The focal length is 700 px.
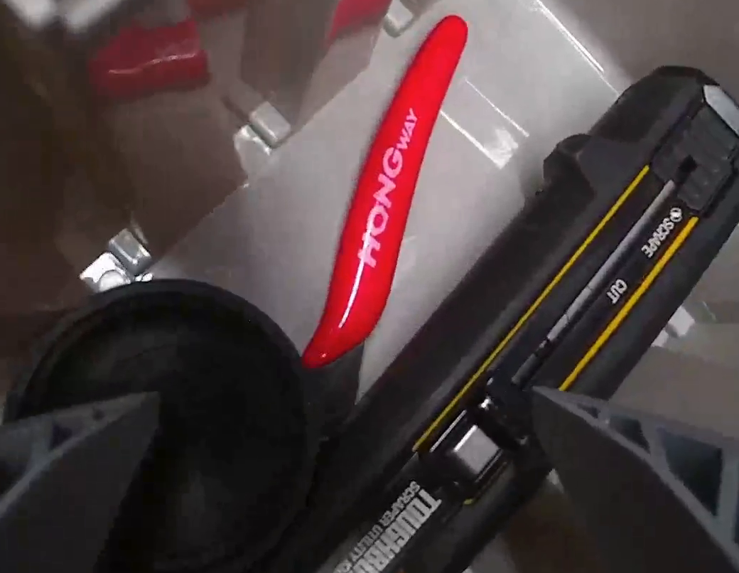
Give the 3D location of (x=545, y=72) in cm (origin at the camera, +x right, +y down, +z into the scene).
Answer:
(4.9, -5.8, 18.5)

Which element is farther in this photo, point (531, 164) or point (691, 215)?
point (531, 164)

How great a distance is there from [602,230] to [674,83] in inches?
1.63

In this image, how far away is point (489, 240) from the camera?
179mm

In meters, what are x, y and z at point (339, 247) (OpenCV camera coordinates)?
(-0.007, -0.009, 0.166)

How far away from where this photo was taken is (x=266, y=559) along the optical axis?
0.459ft

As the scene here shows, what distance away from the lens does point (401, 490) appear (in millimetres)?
143

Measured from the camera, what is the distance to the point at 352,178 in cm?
17.0

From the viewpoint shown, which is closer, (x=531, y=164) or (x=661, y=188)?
(x=661, y=188)

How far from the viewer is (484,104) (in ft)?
0.59

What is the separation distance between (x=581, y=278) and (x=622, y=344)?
0.02 m

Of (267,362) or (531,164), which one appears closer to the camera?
(267,362)

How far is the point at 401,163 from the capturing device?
164 mm

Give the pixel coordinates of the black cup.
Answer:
[170, 446]

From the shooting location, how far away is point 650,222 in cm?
15.1

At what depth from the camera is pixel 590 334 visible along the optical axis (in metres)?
0.15

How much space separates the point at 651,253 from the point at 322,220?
0.08m
